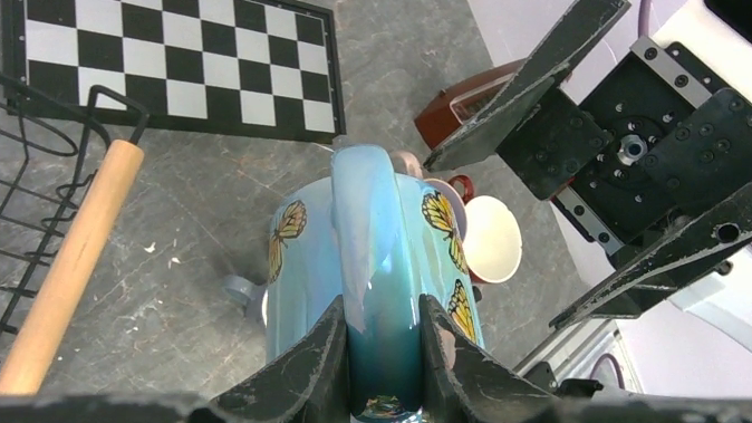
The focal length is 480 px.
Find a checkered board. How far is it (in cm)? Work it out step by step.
Pixel: (212, 49)
Edges: (5, 34), (337, 65)
Size in pixels = √((337 − 5)² + (65 − 34)²) = 333 px
Physical size ≈ 31.1 cm
Distance = focal length × physical size ÷ size in pixels = 480 × 31.1 ÷ 333 = 44.8 cm
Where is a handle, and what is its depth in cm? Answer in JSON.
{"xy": [41, 333], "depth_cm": 24.1}
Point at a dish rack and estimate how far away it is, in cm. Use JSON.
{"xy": [1, 166], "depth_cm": 40.3}
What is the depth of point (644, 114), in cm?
24.5
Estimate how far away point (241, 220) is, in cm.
51.4
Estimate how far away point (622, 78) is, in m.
0.247
